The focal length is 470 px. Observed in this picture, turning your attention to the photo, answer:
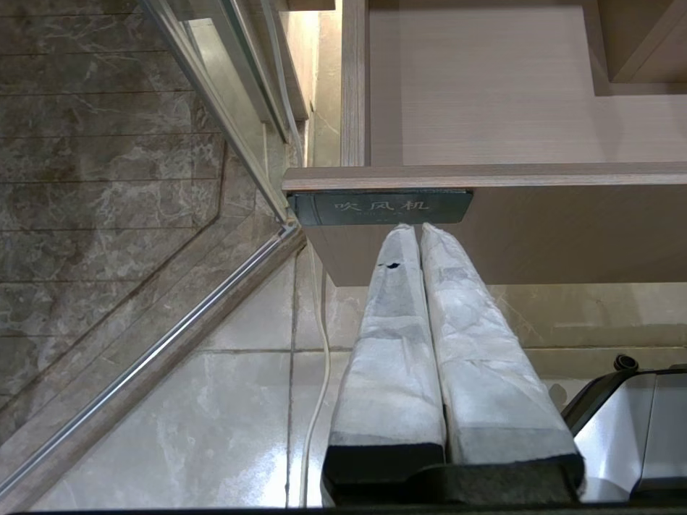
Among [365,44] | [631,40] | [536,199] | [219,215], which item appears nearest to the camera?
[536,199]

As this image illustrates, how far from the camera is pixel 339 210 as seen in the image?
0.22m

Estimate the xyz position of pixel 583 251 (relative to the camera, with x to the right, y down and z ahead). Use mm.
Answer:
(149, -4, 281)

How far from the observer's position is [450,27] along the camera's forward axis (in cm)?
39.7

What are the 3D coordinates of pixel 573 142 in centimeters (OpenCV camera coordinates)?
(18.3, -9.2, 36.0)

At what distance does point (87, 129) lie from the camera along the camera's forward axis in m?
0.61

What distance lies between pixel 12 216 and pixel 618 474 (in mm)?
667

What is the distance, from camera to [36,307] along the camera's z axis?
1.787ft

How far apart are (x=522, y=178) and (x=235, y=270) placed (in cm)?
38.6

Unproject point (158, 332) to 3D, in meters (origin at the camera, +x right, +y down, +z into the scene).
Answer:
(-0.198, 0.080, 0.517)

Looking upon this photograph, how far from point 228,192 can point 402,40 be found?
0.28 meters

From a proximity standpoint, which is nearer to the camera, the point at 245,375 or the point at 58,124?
the point at 245,375

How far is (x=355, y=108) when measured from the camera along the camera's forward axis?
278mm

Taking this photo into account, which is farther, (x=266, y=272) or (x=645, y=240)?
(x=266, y=272)

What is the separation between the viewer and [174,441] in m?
0.51

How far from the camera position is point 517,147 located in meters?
0.36

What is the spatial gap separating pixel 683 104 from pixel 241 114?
378mm

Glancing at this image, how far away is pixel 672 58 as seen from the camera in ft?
1.12

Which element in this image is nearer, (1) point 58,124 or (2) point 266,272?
(2) point 266,272

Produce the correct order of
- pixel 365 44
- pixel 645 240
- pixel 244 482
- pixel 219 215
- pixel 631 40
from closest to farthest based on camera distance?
pixel 645 240, pixel 365 44, pixel 631 40, pixel 244 482, pixel 219 215

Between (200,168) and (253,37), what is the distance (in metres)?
0.21

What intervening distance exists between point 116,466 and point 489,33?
55.9cm

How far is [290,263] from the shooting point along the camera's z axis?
0.55m
